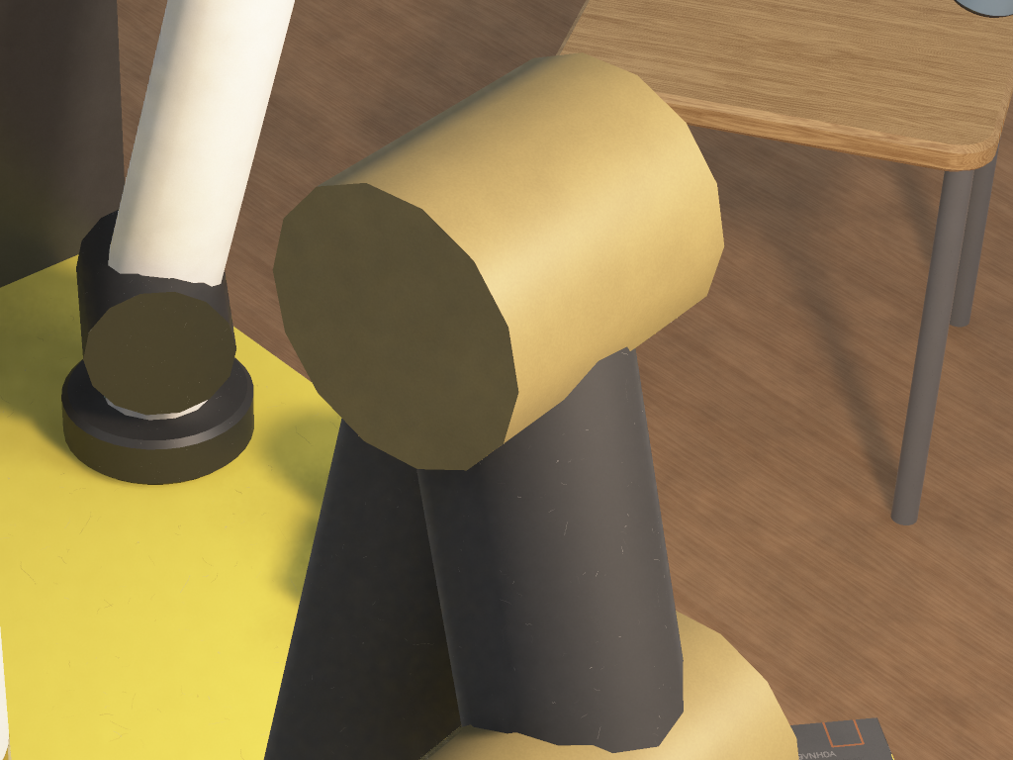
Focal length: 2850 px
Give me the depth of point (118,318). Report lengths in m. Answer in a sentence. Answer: The estimated depth of point (118,318) from the camera is 1.73 metres.
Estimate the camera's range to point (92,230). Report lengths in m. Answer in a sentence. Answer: The camera is separated from point (92,230) by 1.80 metres.
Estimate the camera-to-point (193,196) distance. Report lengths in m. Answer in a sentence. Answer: The range from the camera to point (193,196) is 1.70 metres.
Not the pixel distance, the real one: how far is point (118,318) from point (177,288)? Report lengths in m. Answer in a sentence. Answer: The vector from point (118,318) to point (177,288) has a length of 0.04 metres.
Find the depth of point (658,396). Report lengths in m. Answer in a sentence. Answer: Relative to the camera, point (658,396) sits at a depth of 3.13 metres.
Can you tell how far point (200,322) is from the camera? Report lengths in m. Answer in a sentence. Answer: The depth of point (200,322) is 1.74 metres.
